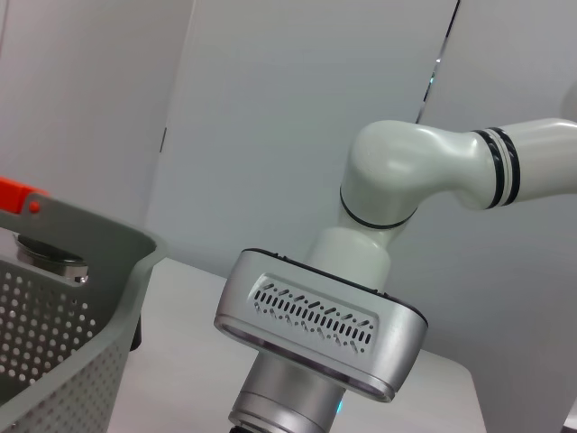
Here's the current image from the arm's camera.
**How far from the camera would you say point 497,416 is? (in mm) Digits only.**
938

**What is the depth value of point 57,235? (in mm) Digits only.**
436

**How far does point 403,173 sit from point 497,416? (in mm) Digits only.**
726

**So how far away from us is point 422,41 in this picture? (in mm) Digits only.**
850

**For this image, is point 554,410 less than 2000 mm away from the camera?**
Yes.

